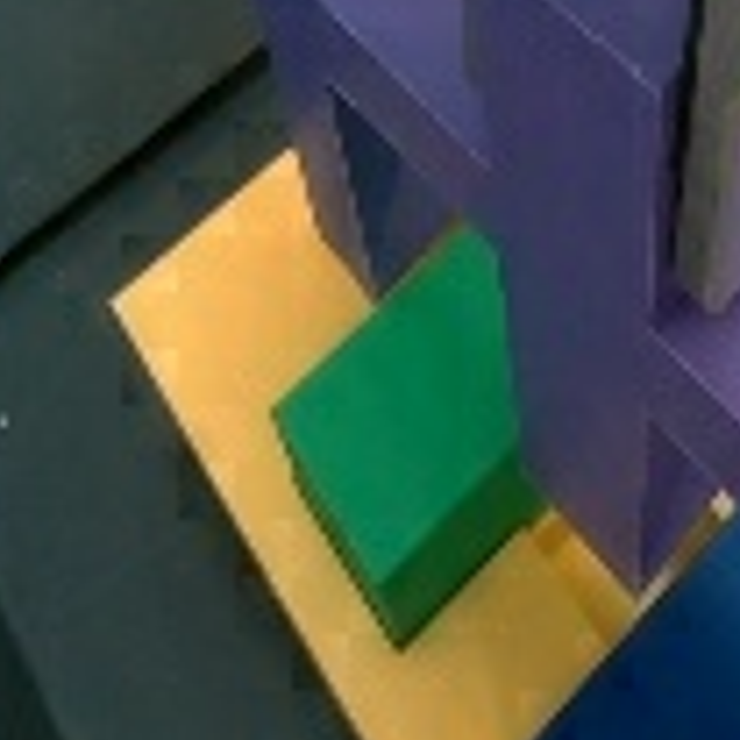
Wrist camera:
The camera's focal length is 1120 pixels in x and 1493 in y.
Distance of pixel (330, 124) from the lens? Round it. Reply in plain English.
Pixel (330, 124) lies at roughly 21 cm from the camera.
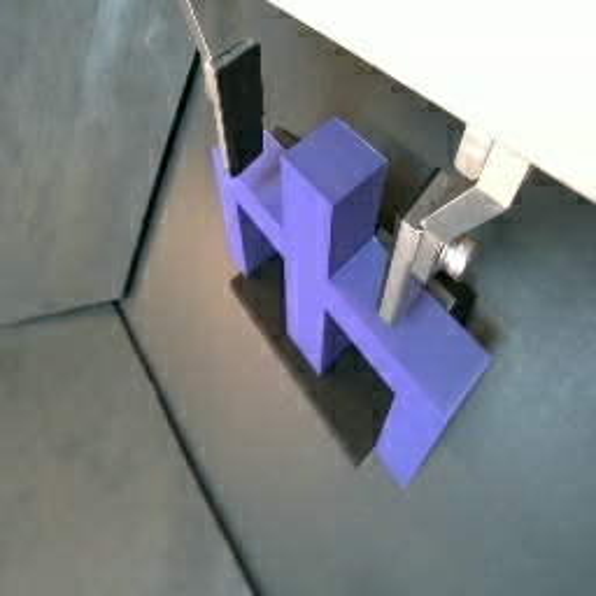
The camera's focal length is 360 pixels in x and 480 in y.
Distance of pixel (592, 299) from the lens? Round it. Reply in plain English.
Pixel (592, 299) lies at roughly 16 cm from the camera.
